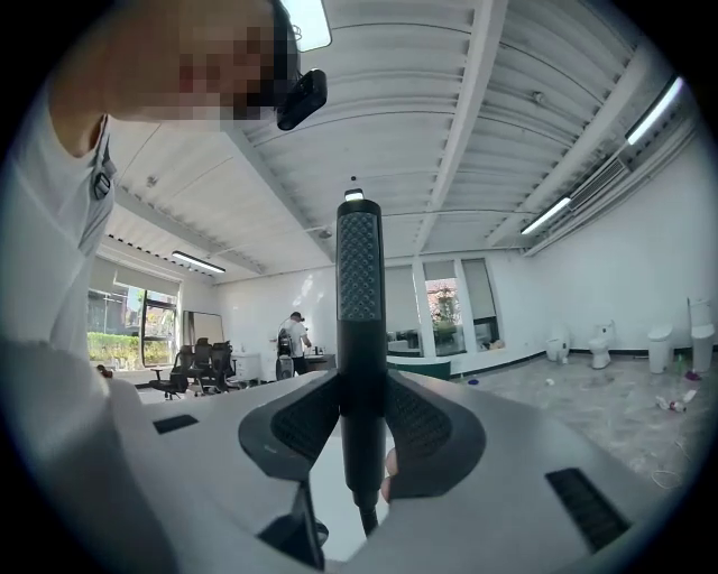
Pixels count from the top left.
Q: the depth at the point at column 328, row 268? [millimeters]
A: 3815 millimeters.
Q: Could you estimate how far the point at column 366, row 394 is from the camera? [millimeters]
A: 85 millimeters.
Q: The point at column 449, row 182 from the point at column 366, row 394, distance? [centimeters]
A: 214.8 centimeters.
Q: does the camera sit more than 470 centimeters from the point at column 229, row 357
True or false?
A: False.
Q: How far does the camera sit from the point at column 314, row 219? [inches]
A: 93.7 inches.
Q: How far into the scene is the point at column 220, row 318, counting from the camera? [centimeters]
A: 379.9 centimeters.
